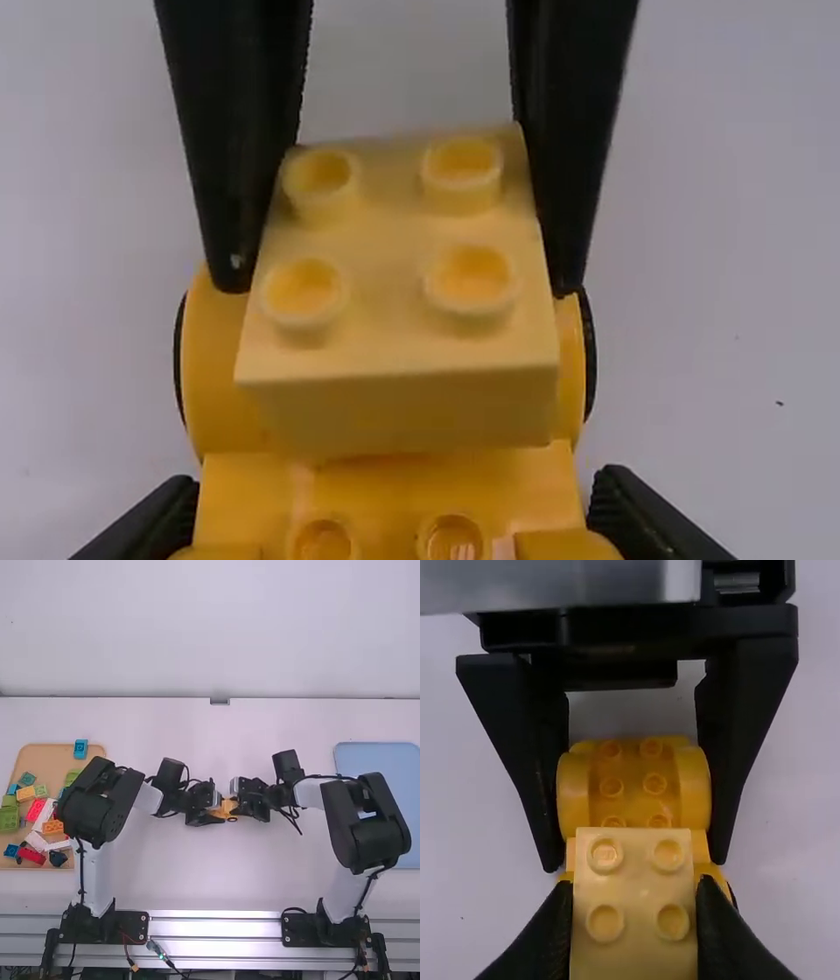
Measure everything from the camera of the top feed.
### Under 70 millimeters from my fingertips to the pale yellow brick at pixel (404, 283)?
Yes

